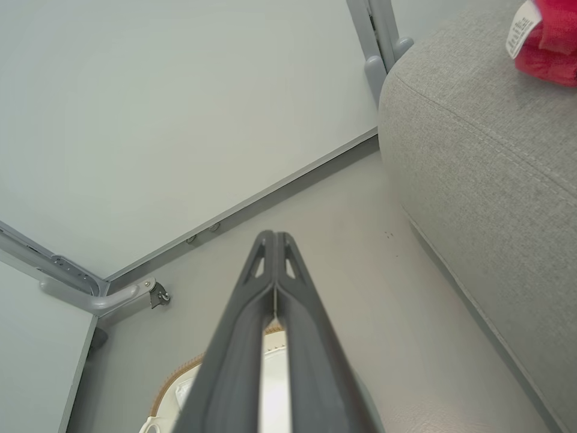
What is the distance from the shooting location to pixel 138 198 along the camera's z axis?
0.73 meters

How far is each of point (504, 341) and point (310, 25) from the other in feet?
1.92

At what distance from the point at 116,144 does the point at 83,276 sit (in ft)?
1.56

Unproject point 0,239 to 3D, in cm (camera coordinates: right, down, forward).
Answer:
(-72.2, 5.9, 66.7)

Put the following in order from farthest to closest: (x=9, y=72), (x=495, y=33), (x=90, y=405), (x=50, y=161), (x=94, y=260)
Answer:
1. (x=94, y=260)
2. (x=90, y=405)
3. (x=50, y=161)
4. (x=9, y=72)
5. (x=495, y=33)

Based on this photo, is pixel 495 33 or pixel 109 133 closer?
pixel 495 33

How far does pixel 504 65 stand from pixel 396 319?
1.292 feet

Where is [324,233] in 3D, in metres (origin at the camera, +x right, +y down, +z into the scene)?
(0.084, 0.040, 0.702)

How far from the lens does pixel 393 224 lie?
2.068 feet

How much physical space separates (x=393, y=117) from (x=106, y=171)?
2.072ft

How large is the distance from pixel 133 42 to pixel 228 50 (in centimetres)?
17.6

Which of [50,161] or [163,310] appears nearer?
[50,161]

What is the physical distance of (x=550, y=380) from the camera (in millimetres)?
257

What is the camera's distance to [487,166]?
0.805 ft

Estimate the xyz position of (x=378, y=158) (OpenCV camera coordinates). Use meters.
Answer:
(0.228, -0.148, 0.775)

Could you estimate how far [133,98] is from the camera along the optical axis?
577 millimetres

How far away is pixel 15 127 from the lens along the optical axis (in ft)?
1.82

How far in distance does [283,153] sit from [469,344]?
522mm

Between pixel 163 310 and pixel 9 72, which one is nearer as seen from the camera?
pixel 9 72

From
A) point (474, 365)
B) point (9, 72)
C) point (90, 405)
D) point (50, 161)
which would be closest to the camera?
point (474, 365)

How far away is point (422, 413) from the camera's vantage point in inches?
16.45

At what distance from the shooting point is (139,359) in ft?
2.38

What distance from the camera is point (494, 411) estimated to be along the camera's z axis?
0.39 meters
